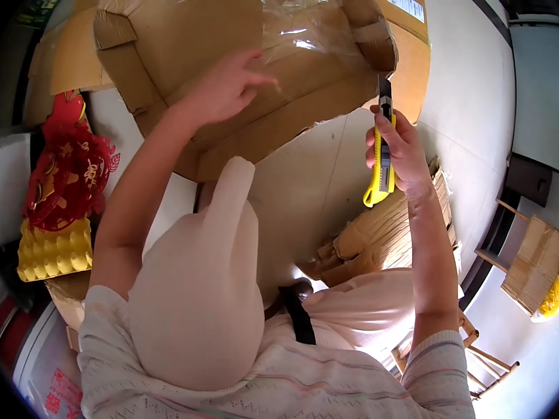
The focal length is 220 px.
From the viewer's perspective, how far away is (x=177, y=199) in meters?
0.463

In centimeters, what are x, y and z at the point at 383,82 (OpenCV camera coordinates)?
(13.6, -16.9, 22.5)

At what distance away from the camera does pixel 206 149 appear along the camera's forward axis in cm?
40.2

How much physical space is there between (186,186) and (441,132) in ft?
2.423

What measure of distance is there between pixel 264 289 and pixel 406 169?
0.551 m

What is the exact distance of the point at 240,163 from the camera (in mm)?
304

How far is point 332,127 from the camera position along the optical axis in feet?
1.580

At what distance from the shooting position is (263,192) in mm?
538

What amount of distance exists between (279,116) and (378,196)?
22.6 centimetres

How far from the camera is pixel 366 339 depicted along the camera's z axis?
35.6 centimetres

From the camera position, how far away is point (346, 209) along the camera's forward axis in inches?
21.88

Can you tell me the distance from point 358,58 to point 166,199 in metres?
0.519

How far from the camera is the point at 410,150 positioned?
0.742 feet

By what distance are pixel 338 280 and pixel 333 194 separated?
226mm

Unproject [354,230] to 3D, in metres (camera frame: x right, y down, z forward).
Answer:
(0.176, 0.051, 0.485)

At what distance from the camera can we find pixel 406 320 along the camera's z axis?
13.44 inches

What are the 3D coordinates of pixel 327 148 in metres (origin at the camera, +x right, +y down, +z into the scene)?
(0.117, -0.149, 0.502)
